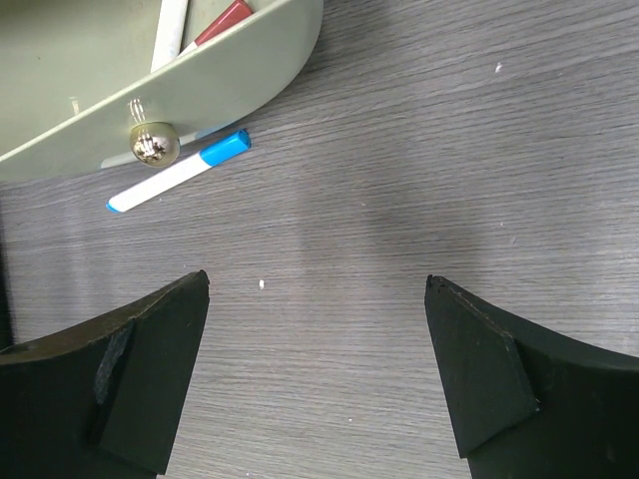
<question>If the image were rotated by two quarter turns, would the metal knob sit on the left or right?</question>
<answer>right</answer>
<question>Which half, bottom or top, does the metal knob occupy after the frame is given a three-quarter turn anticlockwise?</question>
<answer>top</answer>
